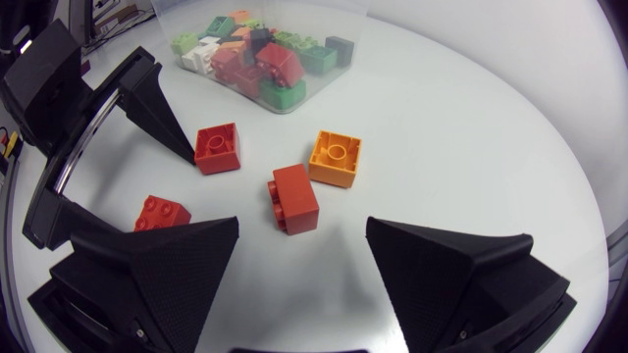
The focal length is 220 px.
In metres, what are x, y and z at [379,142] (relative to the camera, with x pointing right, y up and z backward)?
(0.064, 0.020, -0.186)

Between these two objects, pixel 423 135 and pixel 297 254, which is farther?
pixel 423 135

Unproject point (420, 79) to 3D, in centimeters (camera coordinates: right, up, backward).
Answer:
(15.5, 11.5, -25.6)

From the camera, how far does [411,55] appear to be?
0.304m

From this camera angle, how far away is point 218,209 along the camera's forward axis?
14.9cm

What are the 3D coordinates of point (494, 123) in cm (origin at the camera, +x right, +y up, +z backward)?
(25.1, 5.6, -21.4)

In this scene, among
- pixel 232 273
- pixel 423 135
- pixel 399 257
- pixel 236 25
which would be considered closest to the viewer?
pixel 399 257

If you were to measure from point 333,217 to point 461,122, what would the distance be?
0.194 m

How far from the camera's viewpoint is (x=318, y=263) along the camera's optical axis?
0.128 metres

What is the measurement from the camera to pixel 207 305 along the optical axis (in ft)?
0.220

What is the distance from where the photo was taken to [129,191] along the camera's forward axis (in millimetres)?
154

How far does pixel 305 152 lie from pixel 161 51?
0.399 metres

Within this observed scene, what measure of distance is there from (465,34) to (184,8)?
0.505 m

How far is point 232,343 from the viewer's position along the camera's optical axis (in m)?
0.095

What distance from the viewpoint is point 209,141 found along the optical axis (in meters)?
0.161

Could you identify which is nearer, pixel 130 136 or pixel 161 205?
pixel 161 205

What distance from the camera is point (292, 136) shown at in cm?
19.0

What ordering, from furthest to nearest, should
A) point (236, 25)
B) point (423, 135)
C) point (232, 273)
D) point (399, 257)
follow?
point (423, 135), point (236, 25), point (232, 273), point (399, 257)

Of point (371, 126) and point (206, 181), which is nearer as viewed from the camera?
point (206, 181)

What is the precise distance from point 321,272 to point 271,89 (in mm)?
150

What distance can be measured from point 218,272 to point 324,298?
2.70 inches

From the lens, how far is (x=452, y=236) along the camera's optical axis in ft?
0.189

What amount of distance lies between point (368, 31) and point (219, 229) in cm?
41.9
